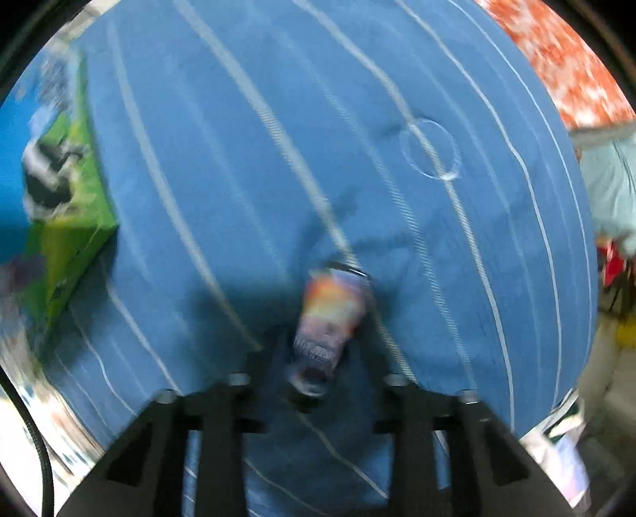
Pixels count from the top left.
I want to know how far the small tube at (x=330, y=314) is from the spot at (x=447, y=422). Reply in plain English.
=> Somewhere around 7.0 cm.
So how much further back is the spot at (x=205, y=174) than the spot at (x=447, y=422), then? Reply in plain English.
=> About 6.2 cm.
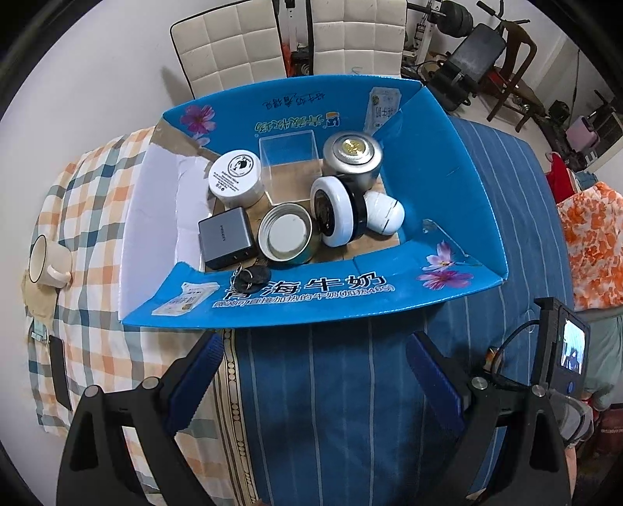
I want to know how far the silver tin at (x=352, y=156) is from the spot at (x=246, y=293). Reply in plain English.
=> Somewhere around 17.8 cm.
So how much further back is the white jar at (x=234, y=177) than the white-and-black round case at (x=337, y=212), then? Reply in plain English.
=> About 4.0 cm.
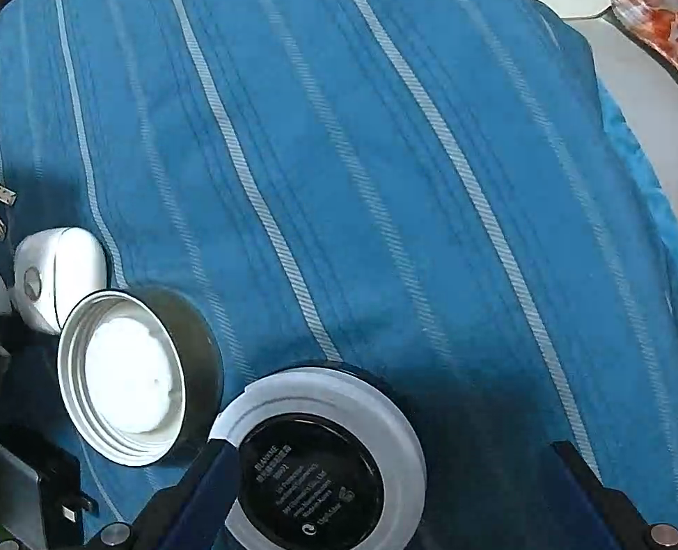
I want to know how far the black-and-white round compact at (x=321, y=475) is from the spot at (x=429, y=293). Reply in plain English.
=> Somewhere around 6.7 cm.
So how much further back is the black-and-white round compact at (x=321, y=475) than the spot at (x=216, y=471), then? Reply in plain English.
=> About 2.6 cm.
